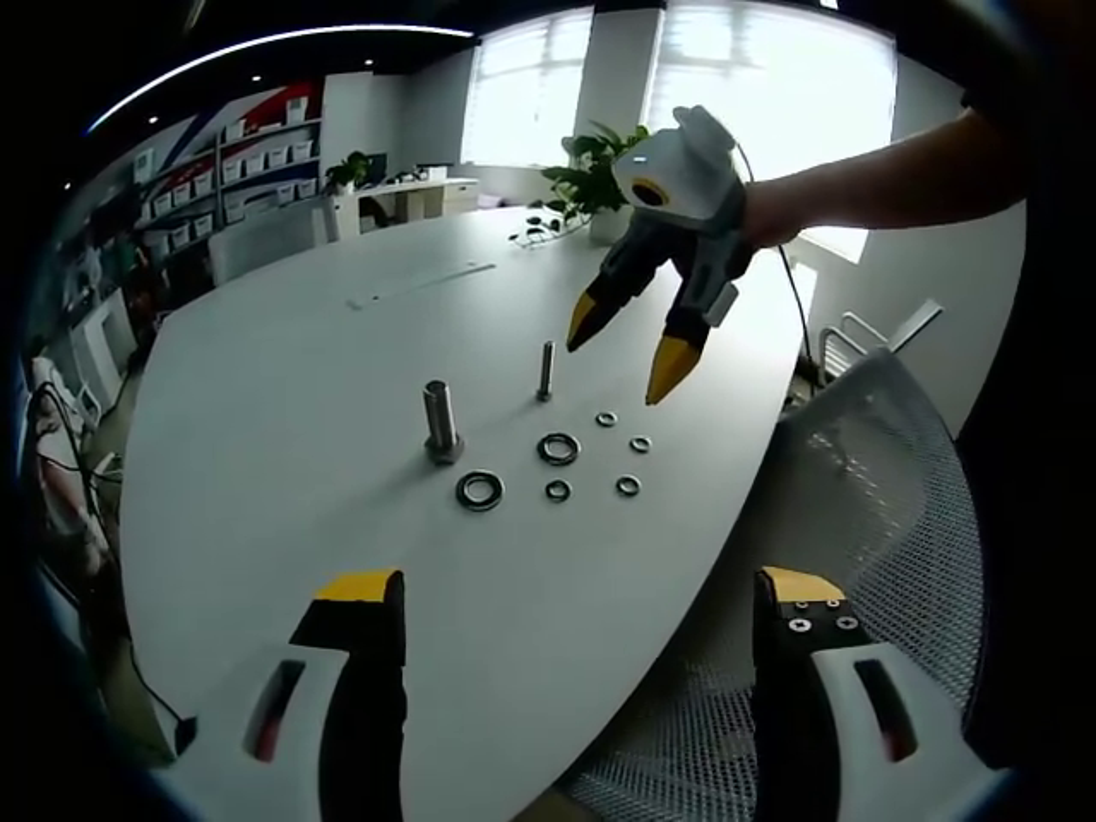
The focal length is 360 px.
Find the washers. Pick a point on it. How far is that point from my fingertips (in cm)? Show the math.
Where the fingertips would meet: pixel (576, 589), depth ≈ 11.6 cm
Washers: pixel (482, 490), depth ≈ 26.1 cm
Forward = object depth - fingertip depth = 26.1 - 11.6 = 14.5 cm
Right of the fingertips ≈ -6.6 cm
Down from the fingertips ≈ -0.6 cm
Total distance = √(forward² + right² + down²) = √(14.5² + (-6.6)² + (-0.6)²) = 15.9 cm
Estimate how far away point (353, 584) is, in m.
0.087
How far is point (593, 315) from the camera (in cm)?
27.3
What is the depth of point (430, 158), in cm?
368.6
